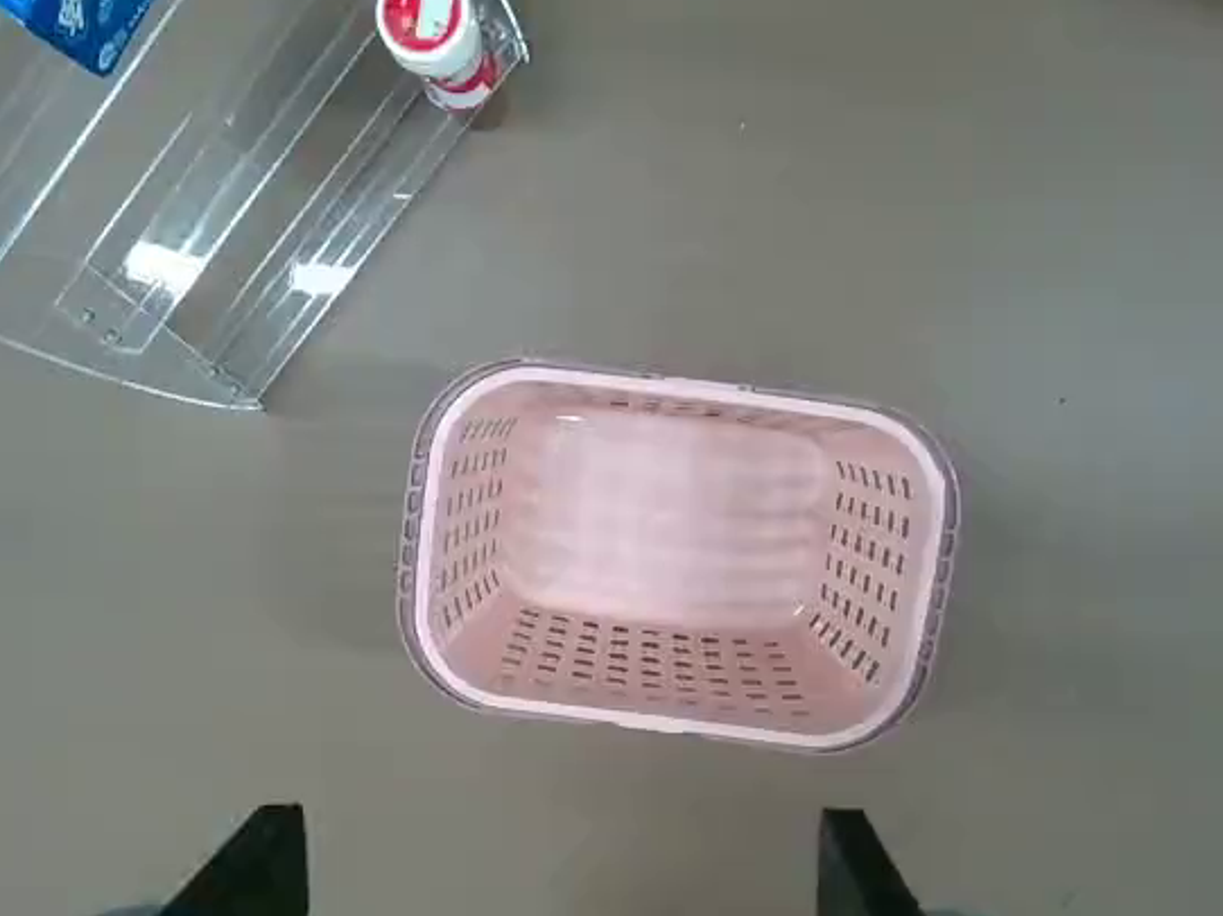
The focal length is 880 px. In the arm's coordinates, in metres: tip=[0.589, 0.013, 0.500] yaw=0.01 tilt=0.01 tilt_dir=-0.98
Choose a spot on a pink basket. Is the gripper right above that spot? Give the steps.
Pink basket: pixel (464, 528)
Spot straight below the gripper: (611, 515)
Gap right in the image ≈ -0.089 m
Gap up in the image ≈ 0.004 m
Image right, in the arm's axes = (cos(yaw), sin(yaw)) = (cos(0.01), sin(0.01)) = (1.000, 0.010)
Image up, in the arm's axes = (-sin(yaw), cos(yaw)) = (-0.010, 1.000)
Move = gap right × image right + gap up × image up = -0.089 × (1.000, 0.010) + 0.004 × (-0.010, 1.000) = (-0.089, 0.003) m
Target = tip + move = (0.589, 0.013) + (-0.089, 0.003) = (0.500, 0.016) m
Distance to move = √((-0.089)² + 0.003²) = 0.089 m
Lined up (within 0.02 m)? 0.089 ≥ 0.02, so no
